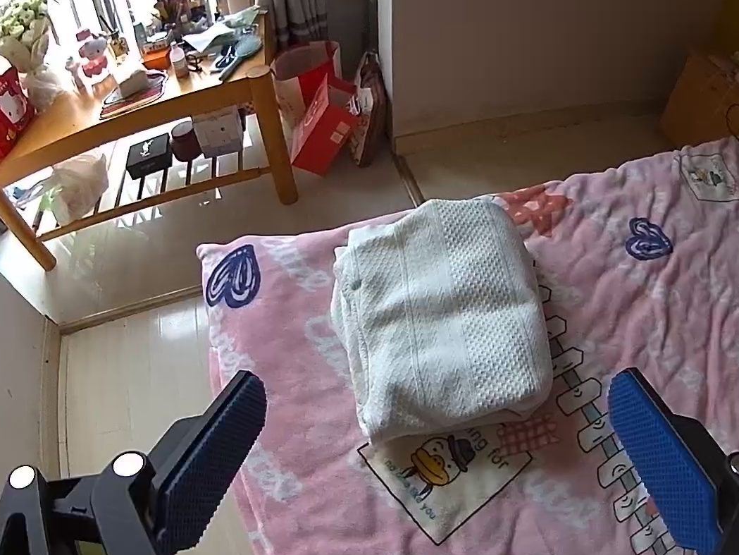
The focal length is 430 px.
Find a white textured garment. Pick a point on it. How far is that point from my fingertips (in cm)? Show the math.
Where the fingertips would meet: pixel (429, 361), depth ≈ 13.1 cm
White textured garment: pixel (439, 309), depth ≈ 63.0 cm
Ahead = object depth - fingertip depth = 63.0 - 13.1 = 49.9 cm
Right of the fingertips ≈ 1.3 cm
Down from the fingertips ≈ 5.4 cm
Total distance = √(ahead² + right² + down²) = √(49.9² + 1.3² + 5.4²) = 50.2 cm
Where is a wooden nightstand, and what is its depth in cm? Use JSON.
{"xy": [717, 103], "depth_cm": 132.0}
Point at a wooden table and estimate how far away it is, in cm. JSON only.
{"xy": [146, 109], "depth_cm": 98.0}
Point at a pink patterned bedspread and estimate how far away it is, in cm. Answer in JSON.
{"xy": [710, 292], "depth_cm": 73.1}
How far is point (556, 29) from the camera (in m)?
1.39
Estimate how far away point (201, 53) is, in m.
1.09
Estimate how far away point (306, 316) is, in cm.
67.3
